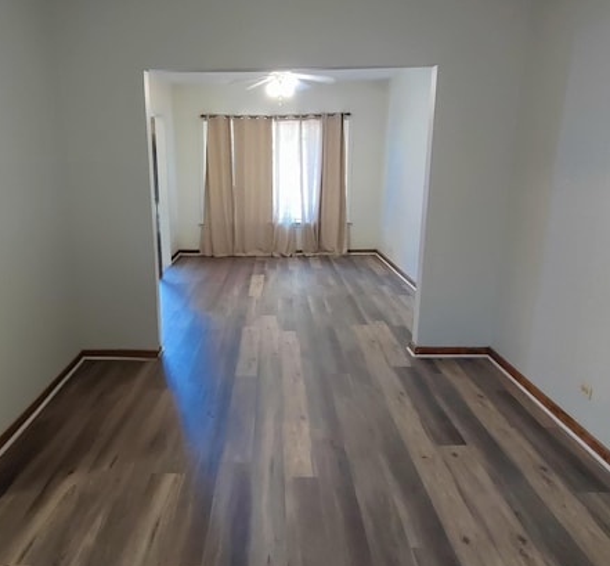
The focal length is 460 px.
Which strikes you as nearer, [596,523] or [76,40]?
[596,523]

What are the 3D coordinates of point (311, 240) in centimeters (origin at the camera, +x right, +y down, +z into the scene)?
(8, -67, 708)

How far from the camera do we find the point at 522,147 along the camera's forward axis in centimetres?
315

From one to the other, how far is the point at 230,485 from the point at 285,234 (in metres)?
5.15

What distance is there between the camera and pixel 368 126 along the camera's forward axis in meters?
6.81

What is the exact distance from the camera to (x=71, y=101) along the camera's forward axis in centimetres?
291

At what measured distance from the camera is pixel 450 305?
3487 mm

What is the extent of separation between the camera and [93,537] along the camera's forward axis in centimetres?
176

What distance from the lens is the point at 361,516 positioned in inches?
77.8

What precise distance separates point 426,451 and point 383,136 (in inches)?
212

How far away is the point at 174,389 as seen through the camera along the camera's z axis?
297 cm

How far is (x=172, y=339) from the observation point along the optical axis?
3761mm

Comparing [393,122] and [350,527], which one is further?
[393,122]

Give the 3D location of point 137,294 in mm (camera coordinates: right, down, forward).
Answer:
(-1249, 81, 3266)

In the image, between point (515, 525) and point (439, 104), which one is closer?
point (515, 525)

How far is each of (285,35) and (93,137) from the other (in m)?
1.46

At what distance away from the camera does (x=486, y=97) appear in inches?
124

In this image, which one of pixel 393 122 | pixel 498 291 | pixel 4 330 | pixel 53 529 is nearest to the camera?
pixel 53 529

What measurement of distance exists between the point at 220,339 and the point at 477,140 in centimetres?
243

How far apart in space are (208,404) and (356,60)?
2.40 meters

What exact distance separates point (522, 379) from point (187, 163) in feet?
18.0

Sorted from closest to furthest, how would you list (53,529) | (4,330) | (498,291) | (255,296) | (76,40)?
1. (53,529)
2. (4,330)
3. (76,40)
4. (498,291)
5. (255,296)

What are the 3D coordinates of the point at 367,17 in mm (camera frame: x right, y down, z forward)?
(384, -1696, 2936)
